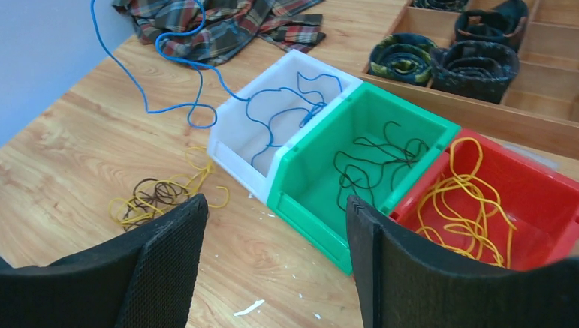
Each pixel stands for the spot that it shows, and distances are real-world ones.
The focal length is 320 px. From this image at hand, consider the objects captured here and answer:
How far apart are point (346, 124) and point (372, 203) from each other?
97 millimetres

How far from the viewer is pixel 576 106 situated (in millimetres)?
392

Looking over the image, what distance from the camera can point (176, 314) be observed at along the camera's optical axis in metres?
0.110

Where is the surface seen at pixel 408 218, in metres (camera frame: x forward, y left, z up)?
(0.308, -0.114, -0.052)

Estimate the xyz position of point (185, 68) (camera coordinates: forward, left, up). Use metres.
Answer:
(0.598, 0.194, 0.177)

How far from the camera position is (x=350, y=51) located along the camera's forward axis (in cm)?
53.9

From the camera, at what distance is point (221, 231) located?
39.3cm

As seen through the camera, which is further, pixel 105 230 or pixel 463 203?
pixel 105 230

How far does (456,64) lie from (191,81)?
423 mm

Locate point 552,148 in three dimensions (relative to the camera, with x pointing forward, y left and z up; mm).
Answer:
(366, -302, 17)

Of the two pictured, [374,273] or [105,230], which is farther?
[105,230]

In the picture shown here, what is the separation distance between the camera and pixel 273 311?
33.1 centimetres

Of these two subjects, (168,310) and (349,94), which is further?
(349,94)

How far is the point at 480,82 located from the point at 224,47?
0.413 meters

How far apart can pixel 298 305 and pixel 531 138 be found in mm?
325

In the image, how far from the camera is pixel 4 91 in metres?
0.581

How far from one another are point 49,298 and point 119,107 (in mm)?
594

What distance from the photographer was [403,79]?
1.338ft

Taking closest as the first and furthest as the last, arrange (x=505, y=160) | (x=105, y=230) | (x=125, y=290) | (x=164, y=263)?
(x=125, y=290) → (x=164, y=263) → (x=505, y=160) → (x=105, y=230)

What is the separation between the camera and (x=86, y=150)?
521mm

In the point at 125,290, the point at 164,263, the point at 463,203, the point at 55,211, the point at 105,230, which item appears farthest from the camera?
the point at 55,211

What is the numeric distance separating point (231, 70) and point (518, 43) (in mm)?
425

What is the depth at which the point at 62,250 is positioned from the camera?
42.0cm
